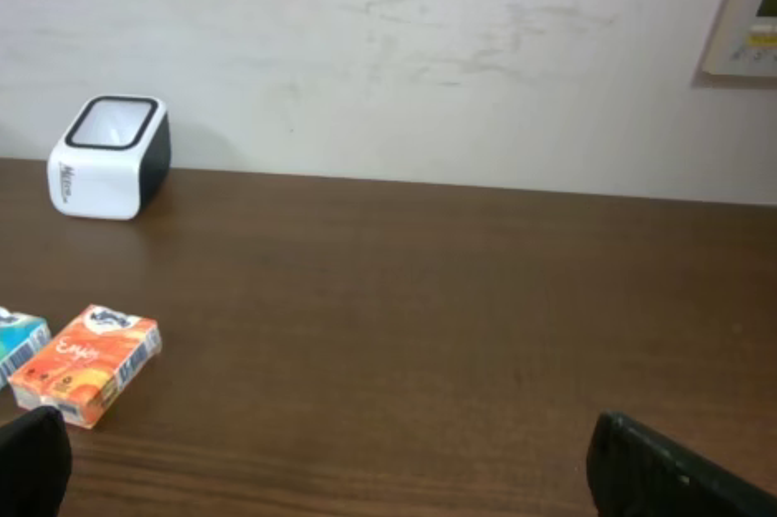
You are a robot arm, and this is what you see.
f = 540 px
Relative to the orange pack at [75, 376], is steering to the left a move away from or toward it? Answer: toward
Which of the gripper's sides, left or right, faces the orange pack at [75, 376] from the wrist camera's view? Answer: left
